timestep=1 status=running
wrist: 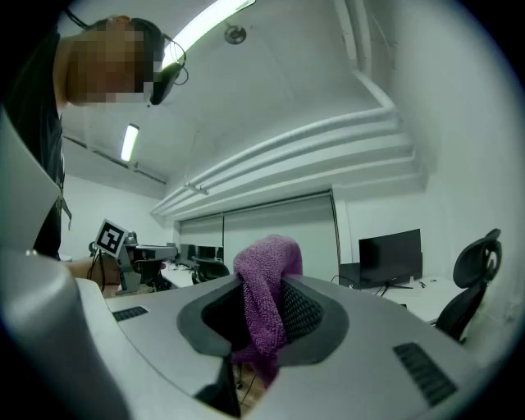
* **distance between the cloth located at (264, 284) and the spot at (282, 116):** 7.2 ft.
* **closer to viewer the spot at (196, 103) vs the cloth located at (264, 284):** The cloth located at (264, 284).
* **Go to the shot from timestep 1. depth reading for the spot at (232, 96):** 5.0 ft.
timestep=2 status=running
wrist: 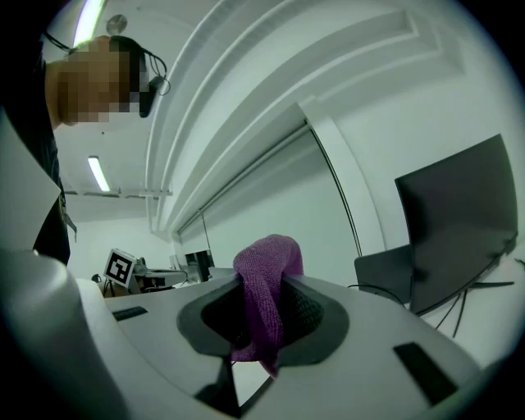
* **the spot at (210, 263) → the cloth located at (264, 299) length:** 6.5 ft.
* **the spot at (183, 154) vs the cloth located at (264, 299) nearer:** The cloth located at (264, 299).
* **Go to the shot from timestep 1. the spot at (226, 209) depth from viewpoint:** 6.7 ft.
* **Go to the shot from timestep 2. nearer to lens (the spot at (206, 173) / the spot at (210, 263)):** The spot at (206, 173).
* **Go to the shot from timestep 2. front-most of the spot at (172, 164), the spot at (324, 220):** The spot at (324, 220).
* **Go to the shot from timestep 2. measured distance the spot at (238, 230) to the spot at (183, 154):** 3.6 ft.
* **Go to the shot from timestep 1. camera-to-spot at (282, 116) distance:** 5.4 ft.
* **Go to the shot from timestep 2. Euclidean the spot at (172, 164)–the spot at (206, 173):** 1.2 ft.
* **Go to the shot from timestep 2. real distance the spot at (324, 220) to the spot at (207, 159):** 3.7 ft.
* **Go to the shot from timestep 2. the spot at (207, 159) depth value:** 3.6 ft.
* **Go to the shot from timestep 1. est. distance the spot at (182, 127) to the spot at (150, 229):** 9.6 ft.
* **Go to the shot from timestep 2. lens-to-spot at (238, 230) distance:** 4.0 ft.
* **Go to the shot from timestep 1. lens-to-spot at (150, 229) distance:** 9.3 ft.
